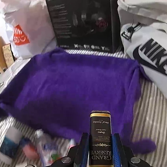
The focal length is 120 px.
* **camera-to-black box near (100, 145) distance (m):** 0.101
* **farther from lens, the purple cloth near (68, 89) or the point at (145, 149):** purple cloth near (68, 89)
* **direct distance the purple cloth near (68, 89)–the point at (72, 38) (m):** 0.206
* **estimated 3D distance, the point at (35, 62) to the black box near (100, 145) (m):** 0.364
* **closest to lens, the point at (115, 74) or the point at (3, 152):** point at (3, 152)
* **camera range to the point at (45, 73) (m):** 0.358
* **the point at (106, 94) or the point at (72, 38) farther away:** point at (72, 38)
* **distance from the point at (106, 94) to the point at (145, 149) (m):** 0.141
